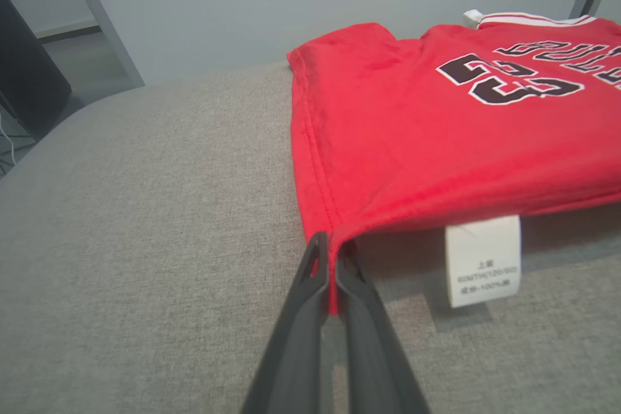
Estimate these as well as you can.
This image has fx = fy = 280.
> If the garment located at column 527, row 115 were pushed to the left in the image, would it end up nearer the photo's centre?
(A) yes (B) no
A
> The white care label located at column 483, row 242 gets reached by a sideways scan starting at the image centre if the scan goes which way, left or right?
(A) right (B) left
A
